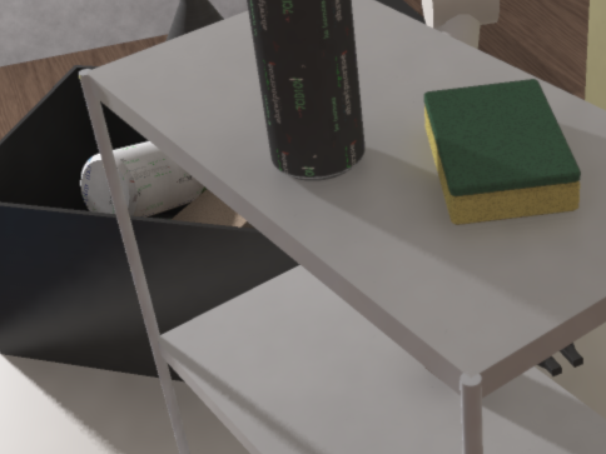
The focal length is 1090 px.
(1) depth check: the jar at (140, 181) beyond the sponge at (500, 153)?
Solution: Yes
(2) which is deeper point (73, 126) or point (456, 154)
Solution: Point (73, 126)
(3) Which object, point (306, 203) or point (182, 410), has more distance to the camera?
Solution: Point (182, 410)
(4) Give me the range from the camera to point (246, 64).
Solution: 0.72 metres
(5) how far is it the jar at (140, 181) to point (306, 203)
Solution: 0.65 metres
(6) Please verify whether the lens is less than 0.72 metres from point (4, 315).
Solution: No
